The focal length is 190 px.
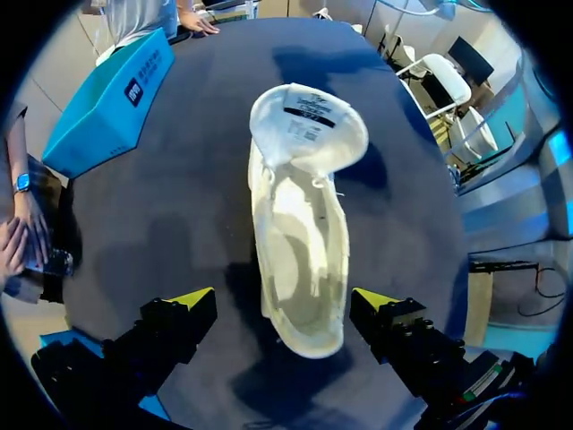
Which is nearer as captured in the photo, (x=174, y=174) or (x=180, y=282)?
(x=180, y=282)

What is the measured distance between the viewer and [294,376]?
0.201 meters

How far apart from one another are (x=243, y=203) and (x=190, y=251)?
0.100 meters

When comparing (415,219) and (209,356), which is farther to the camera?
(415,219)

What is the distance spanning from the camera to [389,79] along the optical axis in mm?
339

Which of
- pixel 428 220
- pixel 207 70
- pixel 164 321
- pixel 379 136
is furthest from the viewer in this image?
pixel 207 70

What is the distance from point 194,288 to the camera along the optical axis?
226 millimetres

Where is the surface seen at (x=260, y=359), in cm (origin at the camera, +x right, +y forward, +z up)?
(-3.4, 20.7, -19.3)

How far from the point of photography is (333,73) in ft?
1.074

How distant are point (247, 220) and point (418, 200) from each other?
0.921 feet

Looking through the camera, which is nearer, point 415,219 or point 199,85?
point 415,219

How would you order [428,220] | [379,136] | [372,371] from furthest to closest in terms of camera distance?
[379,136], [428,220], [372,371]

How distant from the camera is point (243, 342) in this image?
0.696 ft

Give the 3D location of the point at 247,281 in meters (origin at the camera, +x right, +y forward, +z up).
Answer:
(-0.048, 0.231, -0.080)

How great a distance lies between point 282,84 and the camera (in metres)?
0.310

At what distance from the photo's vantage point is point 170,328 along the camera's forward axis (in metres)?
0.051

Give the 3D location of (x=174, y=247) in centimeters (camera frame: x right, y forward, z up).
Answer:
(-15.8, 23.6, -4.0)

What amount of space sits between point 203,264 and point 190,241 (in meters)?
0.038

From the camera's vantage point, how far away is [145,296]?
0.217 metres

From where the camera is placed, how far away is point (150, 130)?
0.920 ft

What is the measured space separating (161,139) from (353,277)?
396mm

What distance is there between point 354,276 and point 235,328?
0.573 feet

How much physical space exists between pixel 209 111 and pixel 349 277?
0.362 metres
